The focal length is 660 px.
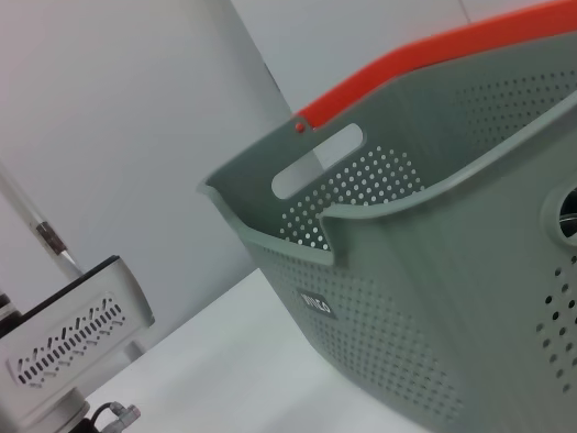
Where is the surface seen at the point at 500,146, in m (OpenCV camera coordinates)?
(0.095, -0.031, 0.300)

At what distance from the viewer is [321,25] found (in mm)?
754

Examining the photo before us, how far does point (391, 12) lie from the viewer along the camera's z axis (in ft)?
2.135

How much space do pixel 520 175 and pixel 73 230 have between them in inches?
24.77

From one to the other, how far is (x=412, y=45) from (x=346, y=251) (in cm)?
33.2

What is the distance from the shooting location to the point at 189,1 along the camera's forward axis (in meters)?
0.854

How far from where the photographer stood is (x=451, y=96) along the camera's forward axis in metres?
0.615

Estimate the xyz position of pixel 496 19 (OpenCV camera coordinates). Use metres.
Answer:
(0.162, -0.153, 0.524)

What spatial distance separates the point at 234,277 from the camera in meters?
0.914

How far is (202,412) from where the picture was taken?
2.085 ft

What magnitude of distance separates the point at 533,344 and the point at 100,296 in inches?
8.95

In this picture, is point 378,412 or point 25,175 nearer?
point 378,412

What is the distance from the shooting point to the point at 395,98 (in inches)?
26.09

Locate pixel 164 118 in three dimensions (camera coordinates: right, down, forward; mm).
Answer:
(-158, -125, 853)

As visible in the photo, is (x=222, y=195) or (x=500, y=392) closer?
(x=500, y=392)

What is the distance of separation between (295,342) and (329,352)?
0.381 ft

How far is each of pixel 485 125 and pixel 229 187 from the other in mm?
236

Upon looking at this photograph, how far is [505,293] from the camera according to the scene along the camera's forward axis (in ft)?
1.056

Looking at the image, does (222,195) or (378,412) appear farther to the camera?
(222,195)

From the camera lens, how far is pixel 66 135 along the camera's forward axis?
80.1cm

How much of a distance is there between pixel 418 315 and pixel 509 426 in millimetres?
81

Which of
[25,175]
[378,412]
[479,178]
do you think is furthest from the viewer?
[25,175]

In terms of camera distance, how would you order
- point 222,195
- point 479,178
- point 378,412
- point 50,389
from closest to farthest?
point 479,178 < point 50,389 < point 378,412 < point 222,195
